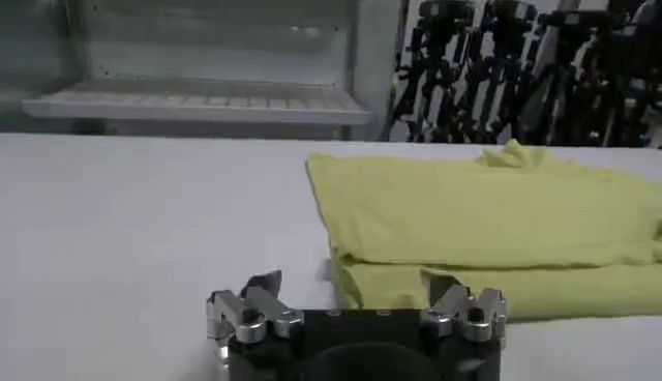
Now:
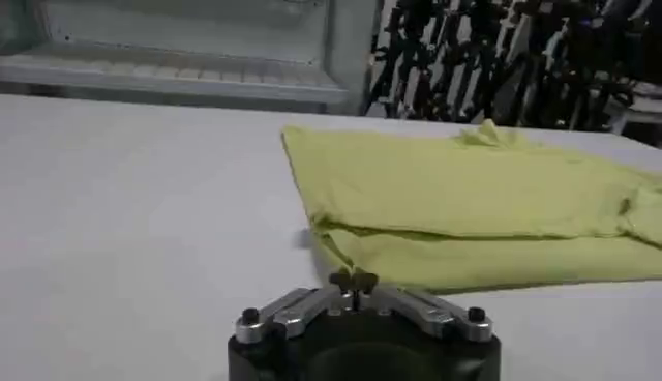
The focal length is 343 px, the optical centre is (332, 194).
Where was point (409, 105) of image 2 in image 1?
[433, 122]
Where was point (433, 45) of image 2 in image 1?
[456, 62]
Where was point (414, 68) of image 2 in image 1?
[437, 87]
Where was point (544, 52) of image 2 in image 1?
[572, 63]
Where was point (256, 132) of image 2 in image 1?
[282, 161]
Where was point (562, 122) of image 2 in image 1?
[595, 134]
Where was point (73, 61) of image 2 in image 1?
[114, 95]
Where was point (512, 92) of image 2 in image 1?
[540, 105]
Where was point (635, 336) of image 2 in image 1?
out of view
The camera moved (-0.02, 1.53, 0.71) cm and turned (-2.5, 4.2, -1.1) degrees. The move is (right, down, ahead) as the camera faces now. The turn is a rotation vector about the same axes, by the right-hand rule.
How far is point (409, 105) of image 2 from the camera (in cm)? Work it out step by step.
Match in image 1: (433, 122)
Lens distortion: small
Corrected for the turn = (433, 122) rotated by (2.5, -4.2, 1.1) degrees = (409, 109)
Disparity in y = 109 − 105 = 4 px, too small to triangulate
Depth ≈ 113.8 cm
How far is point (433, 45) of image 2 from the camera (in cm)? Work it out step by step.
Match in image 1: (456, 62)
Lens distortion: small
Corrected for the turn = (456, 62) rotated by (2.5, -4.2, 1.1) degrees = (433, 50)
Disparity in y = 50 − 45 = 5 px, too small to triangulate
Depth ≈ 102.7 cm
